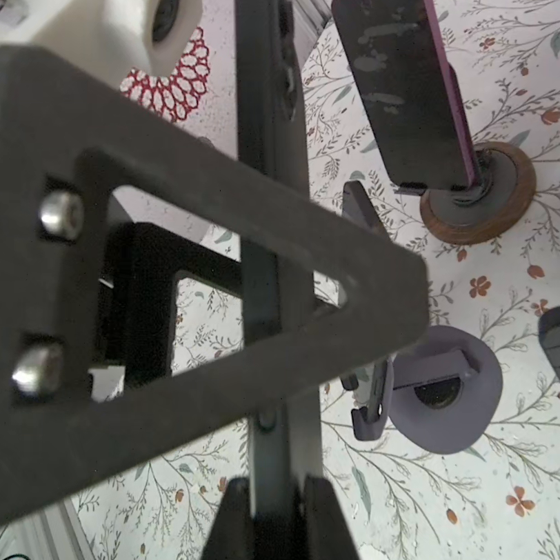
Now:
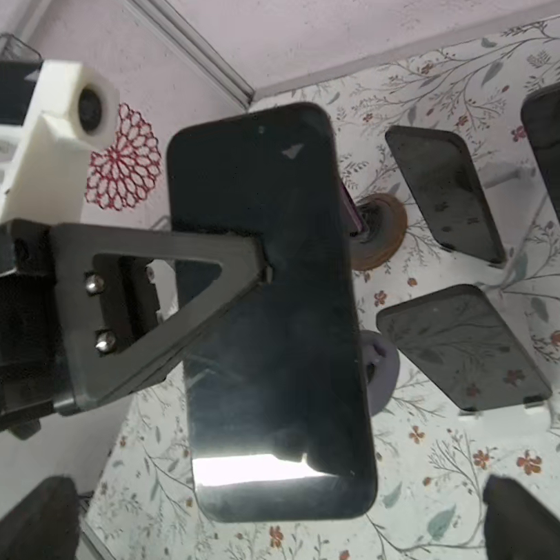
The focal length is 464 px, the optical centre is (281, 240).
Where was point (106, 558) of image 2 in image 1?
[76, 531]
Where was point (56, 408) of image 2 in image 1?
moved
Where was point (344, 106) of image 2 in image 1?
[453, 28]
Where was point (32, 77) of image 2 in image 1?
moved
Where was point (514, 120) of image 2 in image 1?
out of view
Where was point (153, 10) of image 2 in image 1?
out of view
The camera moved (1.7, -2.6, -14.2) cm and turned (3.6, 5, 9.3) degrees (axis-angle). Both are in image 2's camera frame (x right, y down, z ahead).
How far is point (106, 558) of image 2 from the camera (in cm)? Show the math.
Match in image 1: (76, 531)
Lens distortion: small, but non-square pixels can throw off triangulation
Estimated depth ≈ 61.3 cm
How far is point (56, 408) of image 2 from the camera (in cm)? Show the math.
Match in image 1: it moved, so can't triangulate
Estimated depth ≈ 16.9 cm
